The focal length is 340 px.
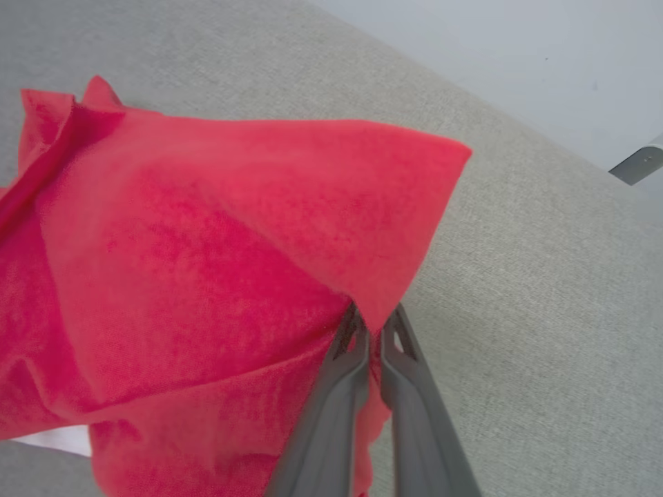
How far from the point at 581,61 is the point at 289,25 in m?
0.31

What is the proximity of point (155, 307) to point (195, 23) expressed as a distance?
0.22 m

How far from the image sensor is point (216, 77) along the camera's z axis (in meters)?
0.24

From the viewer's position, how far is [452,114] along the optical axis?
0.852 feet

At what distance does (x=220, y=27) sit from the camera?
0.26 meters

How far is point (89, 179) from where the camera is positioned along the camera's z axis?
170 mm

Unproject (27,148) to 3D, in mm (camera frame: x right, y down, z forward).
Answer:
(-153, -50, 184)

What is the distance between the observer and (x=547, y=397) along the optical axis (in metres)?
0.19

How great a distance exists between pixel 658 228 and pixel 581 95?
0.21 meters

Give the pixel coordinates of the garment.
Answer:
(193, 277)

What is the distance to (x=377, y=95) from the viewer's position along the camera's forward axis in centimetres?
25.3

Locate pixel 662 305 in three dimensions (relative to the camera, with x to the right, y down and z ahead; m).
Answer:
(0.242, 0.042, 0.220)

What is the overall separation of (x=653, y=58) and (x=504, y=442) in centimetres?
39.4

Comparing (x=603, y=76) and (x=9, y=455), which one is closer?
(x=9, y=455)

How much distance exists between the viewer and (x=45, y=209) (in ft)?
0.58

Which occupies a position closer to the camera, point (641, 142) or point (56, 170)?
point (56, 170)

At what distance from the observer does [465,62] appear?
0.41 metres

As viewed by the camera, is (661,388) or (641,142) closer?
(661,388)
